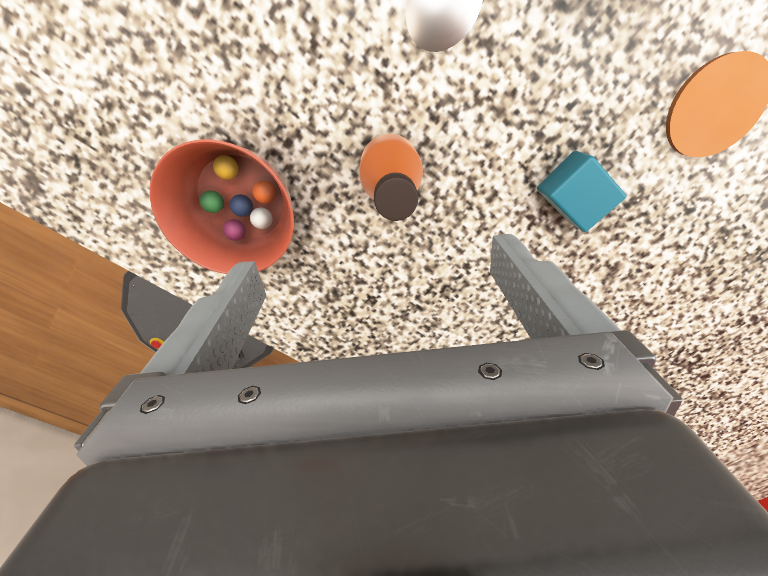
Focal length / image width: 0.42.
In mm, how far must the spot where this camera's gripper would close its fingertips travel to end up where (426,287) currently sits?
223

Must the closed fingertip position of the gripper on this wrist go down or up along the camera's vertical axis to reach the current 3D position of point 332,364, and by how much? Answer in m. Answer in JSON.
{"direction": "down", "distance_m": 0.027}

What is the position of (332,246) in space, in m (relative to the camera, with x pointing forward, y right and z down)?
(0.352, -0.053, -0.043)

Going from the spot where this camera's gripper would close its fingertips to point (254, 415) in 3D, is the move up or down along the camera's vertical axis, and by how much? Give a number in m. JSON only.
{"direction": "down", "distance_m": 0.035}

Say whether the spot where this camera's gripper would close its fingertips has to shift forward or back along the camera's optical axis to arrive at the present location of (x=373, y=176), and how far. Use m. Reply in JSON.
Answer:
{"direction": "forward", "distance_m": 0.080}

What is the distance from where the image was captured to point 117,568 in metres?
0.05

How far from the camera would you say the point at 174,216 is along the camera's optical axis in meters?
0.30

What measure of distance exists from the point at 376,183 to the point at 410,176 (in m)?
0.02

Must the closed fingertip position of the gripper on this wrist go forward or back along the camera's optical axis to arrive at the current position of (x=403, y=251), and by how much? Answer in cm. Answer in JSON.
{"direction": "forward", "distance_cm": 19.4}

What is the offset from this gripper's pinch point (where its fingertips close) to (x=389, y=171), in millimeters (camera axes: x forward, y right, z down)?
(67, 8, -69)

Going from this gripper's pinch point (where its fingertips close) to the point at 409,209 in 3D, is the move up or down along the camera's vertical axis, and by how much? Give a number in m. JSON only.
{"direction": "up", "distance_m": 0.040}

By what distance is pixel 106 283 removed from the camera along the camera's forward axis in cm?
135.9

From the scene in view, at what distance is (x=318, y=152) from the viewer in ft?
1.00

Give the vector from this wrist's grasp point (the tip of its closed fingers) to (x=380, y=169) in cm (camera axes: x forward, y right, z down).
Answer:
(7.5, 0.2, -7.2)

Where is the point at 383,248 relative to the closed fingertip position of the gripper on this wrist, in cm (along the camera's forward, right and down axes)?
(19.1, 0.4, -3.1)

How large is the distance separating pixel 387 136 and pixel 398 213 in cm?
9.8

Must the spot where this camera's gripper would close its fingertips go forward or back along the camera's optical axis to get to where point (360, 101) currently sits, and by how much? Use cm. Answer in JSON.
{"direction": "forward", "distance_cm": 12.2}

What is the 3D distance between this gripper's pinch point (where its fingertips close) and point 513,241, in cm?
6.3

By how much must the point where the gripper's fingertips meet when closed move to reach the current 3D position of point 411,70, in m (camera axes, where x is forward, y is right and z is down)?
(0.112, 0.026, -0.166)
